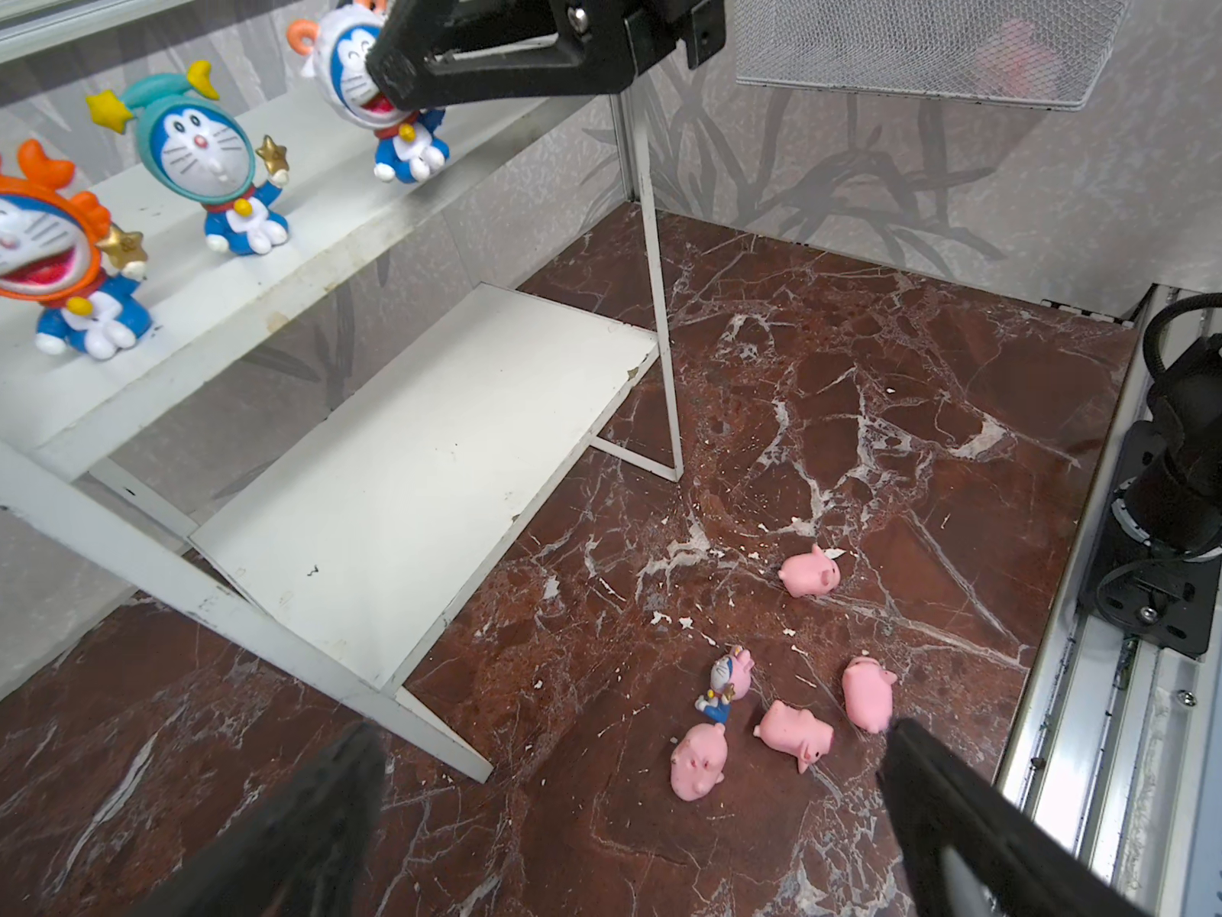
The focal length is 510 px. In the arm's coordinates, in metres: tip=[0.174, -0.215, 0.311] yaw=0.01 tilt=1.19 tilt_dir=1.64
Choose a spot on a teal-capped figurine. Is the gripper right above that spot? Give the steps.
Teal-capped figurine: at (189, 135)
Spot straight below the gripper: (703, 886)
Offset right in the picture ≈ -0.121 m
Offset up in the picture ≈ 0.144 m
Picture right, in the arm's axes = (cos(yaw), sin(yaw)) = (cos(0.01), sin(0.01)) = (1.000, 0.010)
Picture up, in the arm's axes = (-sin(yaw), cos(yaw)) = (-0.010, 1.000)
Move = offset right × picture right + offset up × picture up = -0.121 × (1.000, 0.010) + 0.144 × (-0.010, 1.000) = (-0.122, 0.143) m
New position = tip + move = (0.174, -0.215) + (-0.122, 0.143) = (0.052, -0.072) m
Distance to move = √((-0.122)² + 0.143²) = 0.188 m
Lined up (within 0.02 m)? 0.188 ≥ 0.02, so no
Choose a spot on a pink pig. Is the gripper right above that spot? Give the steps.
Pink pig: at (790, 730)
Spot straight below the gripper: (703, 886)
Offset right in the picture ≈ 0.067 m
Offset up in the picture ≈ 0.073 m
Picture right, in the arm's axes = (cos(yaw), sin(yaw)) = (cos(0.01), sin(0.01)) = (1.000, 0.010)
Picture up, in the arm's axes = (-sin(yaw), cos(yaw)) = (-0.010, 1.000)
Move = offset right × picture right + offset up × picture up = 0.067 × (1.000, 0.010) + 0.073 × (-0.010, 1.000) = (0.066, 0.074) m
New position = tip + move = (0.174, -0.215) + (0.066, 0.074) = (0.240, -0.141) m
Distance to move = √(0.066² + 0.074²) = 0.099 m
Lined up (within 0.02 m)? 0.099 ≥ 0.02, so no
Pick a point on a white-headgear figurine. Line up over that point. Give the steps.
White-headgear figurine: at (337, 40)
Spot straight below the gripper: (703, 886)
Offset right in the picture ≈ -0.072 m
Offset up in the picture ≈ 0.160 m
Picture right, in the arm's axes = (cos(yaw), sin(yaw)) = (cos(0.01), sin(0.01)) = (1.000, 0.010)
Picture up, in the arm's axes = (-sin(yaw), cos(yaw)) = (-0.010, 1.000)
Move = offset right × picture right + offset up × picture up = -0.072 × (1.000, 0.010) + 0.160 × (-0.010, 1.000) = (-0.074, 0.159) m
New position = tip + move = (0.174, -0.215) + (-0.074, 0.159) = (0.100, -0.056) m
Distance to move = √((-0.074)² + 0.159²) = 0.175 m
Lined up already (within 0.02 m)? 0.175 ≥ 0.02, so no
